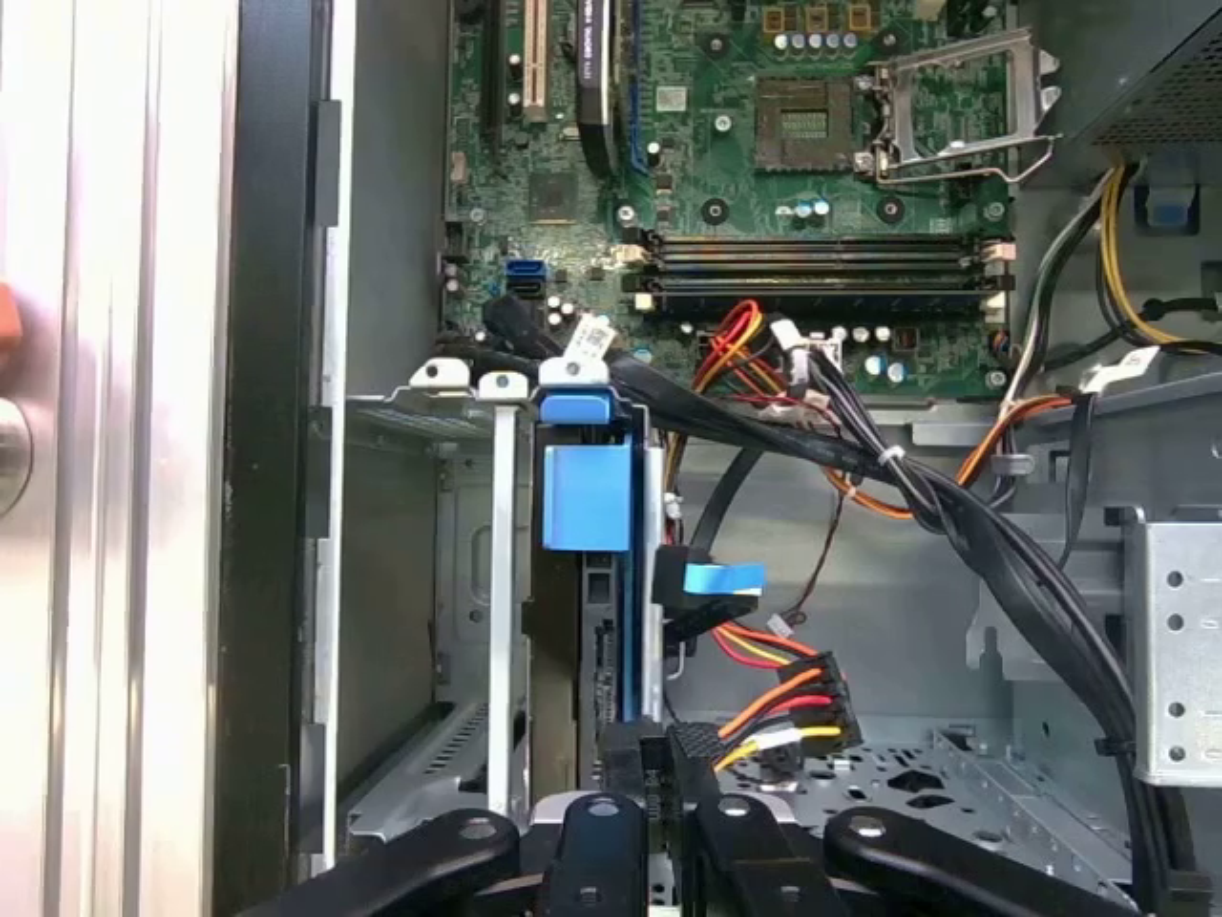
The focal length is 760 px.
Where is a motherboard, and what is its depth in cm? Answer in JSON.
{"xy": [663, 163], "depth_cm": 33.4}
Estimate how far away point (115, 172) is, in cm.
37.4
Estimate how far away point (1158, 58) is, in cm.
23.9
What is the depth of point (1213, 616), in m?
0.173
